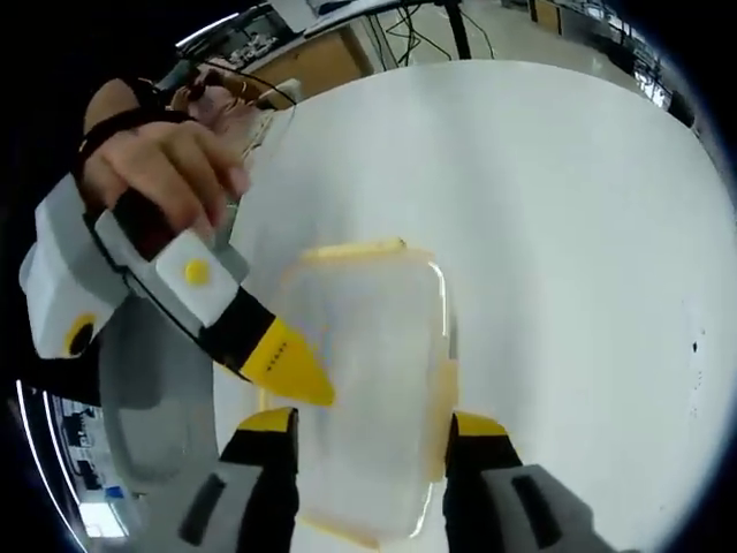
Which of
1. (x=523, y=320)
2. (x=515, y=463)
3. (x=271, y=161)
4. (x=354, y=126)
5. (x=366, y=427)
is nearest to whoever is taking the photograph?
(x=515, y=463)

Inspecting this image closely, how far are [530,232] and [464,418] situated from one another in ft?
0.53

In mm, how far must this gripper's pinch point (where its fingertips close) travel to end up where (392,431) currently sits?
68

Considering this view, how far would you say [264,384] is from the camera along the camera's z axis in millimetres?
84

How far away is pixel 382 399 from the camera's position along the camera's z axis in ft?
0.59

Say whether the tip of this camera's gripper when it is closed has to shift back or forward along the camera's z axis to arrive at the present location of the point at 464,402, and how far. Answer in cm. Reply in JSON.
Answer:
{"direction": "forward", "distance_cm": 3.0}

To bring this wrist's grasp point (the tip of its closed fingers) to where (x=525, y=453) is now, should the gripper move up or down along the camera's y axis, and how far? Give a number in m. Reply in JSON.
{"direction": "down", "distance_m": 0.065}

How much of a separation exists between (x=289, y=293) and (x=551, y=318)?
0.24 m

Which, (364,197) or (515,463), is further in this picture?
(364,197)

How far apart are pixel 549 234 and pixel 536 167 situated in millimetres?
78

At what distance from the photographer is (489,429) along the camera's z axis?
0.08 m

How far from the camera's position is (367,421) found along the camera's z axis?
179 mm

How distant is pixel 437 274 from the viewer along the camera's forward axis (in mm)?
187

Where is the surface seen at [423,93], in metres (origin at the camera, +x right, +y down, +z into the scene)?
(0.075, -0.287, 0.249)

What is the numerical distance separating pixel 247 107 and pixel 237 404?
41.29 inches

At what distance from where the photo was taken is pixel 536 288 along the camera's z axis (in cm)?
15.7

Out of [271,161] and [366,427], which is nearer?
[366,427]

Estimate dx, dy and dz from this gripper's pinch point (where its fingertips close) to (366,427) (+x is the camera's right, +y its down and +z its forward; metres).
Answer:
(-0.014, 0.053, 0.050)

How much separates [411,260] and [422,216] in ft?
0.14

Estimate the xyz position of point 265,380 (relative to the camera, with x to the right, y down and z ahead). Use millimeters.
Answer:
(-41, 33, 84)

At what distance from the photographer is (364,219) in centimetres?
22.4

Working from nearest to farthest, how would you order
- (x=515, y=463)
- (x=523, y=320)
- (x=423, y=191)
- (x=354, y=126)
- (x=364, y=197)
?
(x=515, y=463)
(x=523, y=320)
(x=423, y=191)
(x=364, y=197)
(x=354, y=126)

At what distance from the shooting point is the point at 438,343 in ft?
0.57

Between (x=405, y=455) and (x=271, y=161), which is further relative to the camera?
(x=271, y=161)

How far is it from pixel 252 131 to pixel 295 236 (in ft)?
2.78

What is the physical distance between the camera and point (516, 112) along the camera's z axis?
19.4 centimetres

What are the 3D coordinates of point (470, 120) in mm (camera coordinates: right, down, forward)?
(118, -207, 212)
